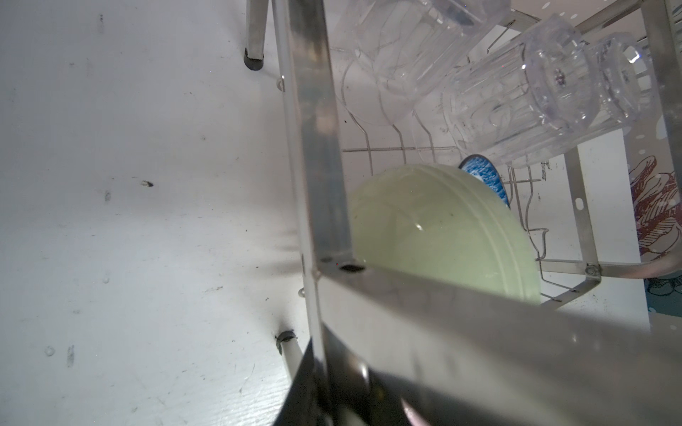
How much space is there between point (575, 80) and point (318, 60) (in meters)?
0.177

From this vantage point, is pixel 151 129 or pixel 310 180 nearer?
pixel 310 180

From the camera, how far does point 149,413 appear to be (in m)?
0.162

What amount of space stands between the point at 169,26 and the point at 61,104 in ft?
0.297

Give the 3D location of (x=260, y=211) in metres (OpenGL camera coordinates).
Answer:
(-0.067, -0.003, -0.201)

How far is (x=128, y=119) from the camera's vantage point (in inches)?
6.79

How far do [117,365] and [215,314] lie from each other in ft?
0.201

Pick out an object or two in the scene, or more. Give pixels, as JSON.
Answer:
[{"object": "pale green bowl", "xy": [443, 236]}]

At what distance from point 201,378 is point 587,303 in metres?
0.543

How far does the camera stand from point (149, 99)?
0.178 metres

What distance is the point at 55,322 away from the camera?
0.149 meters

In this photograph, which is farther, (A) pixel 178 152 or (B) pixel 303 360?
(A) pixel 178 152

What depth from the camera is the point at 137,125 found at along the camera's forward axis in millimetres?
174

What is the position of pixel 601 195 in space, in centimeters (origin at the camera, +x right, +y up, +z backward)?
(47.9, 2.0, -43.8)

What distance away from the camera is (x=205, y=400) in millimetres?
175

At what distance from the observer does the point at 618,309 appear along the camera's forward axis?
42.4 centimetres

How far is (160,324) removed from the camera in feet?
0.553

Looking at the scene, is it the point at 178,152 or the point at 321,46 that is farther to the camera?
the point at 178,152
